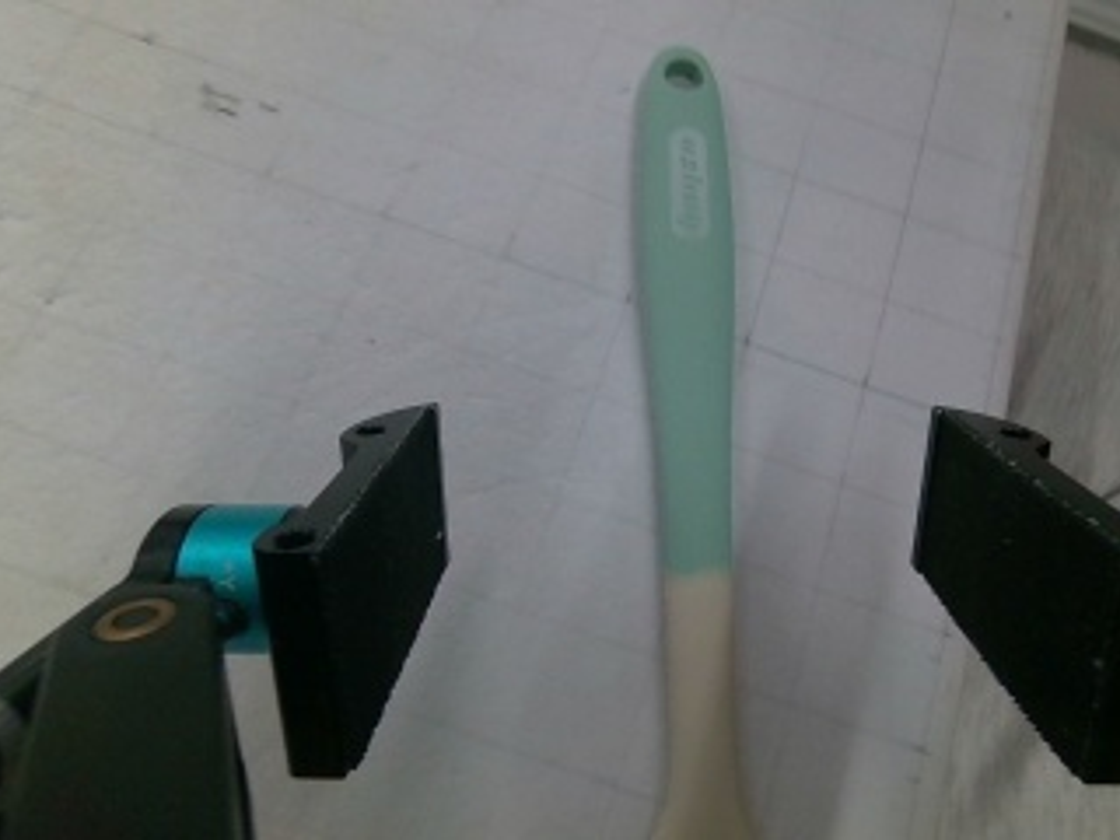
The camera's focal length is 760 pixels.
The estimated width of the mint-green handle is 0.7 in.
The range from the camera to the mint-green handle is 5.7 in.
